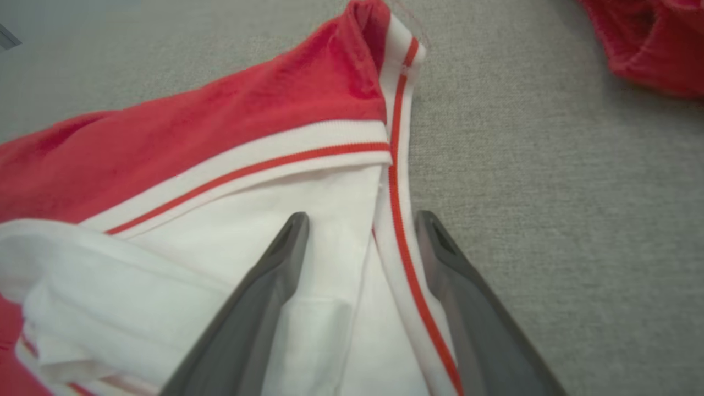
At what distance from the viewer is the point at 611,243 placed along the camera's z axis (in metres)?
0.09

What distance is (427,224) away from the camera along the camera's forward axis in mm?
93

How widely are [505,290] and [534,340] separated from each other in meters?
0.02

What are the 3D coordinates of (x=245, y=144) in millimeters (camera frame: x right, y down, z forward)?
(-42, -21, 108)

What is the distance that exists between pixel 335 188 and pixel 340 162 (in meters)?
0.01

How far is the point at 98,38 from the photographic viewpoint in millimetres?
252

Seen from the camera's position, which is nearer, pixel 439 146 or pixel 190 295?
pixel 190 295

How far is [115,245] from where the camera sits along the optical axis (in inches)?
4.02

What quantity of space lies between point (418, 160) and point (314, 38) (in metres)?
0.07

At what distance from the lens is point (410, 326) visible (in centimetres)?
8.5

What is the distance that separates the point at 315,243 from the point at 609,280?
97mm

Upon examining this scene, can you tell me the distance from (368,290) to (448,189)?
1.96 inches

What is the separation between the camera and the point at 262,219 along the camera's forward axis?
0.11 metres

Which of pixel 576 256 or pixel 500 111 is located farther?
pixel 500 111

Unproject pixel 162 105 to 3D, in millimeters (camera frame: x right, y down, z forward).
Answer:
(-87, -42, 123)

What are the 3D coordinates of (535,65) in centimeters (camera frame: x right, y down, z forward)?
(8.9, -6.4, 12.8)

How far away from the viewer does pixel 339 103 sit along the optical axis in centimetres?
10.5

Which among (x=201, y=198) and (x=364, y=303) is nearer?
(x=364, y=303)

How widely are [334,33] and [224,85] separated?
5.2 centimetres

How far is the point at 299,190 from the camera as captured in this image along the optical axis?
107mm

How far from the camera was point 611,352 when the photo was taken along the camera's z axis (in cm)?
7.5
